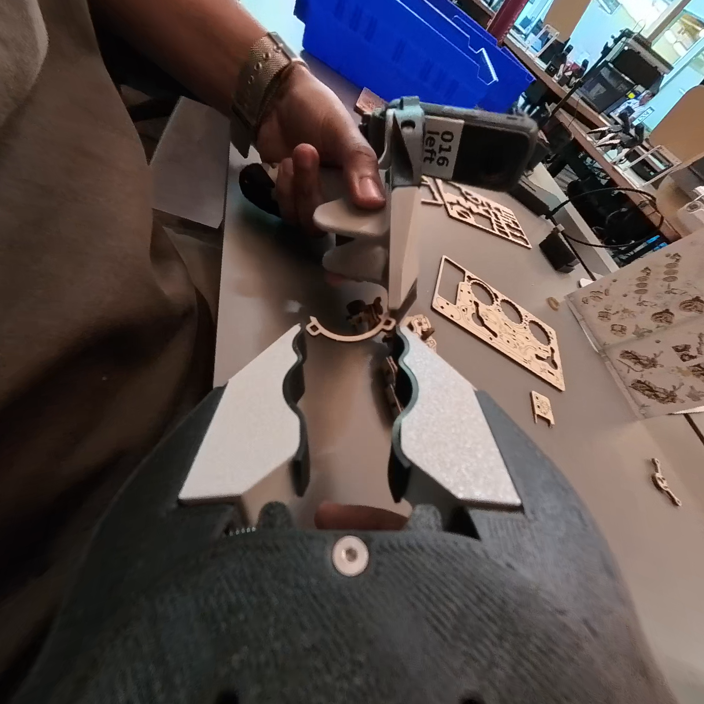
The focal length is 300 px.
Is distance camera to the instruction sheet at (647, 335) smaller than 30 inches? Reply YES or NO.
YES
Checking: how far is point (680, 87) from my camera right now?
178.5 inches
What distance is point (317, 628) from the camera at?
1.7 inches
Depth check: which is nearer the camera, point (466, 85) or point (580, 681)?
point (580, 681)
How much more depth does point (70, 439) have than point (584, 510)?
2.3 inches
